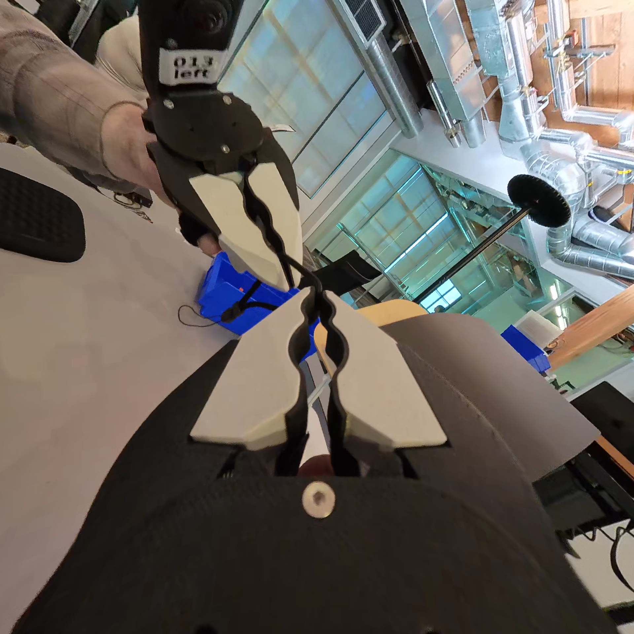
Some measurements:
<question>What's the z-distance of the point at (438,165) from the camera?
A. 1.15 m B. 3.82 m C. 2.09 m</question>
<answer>B. 3.82 m</answer>
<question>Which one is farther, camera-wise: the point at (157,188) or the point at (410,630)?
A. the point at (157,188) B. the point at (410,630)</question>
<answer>A. the point at (157,188)</answer>
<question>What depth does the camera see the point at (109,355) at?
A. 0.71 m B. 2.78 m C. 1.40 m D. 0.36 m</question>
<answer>D. 0.36 m</answer>
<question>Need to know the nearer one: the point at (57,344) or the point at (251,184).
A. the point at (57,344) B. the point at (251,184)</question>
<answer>B. the point at (251,184)</answer>
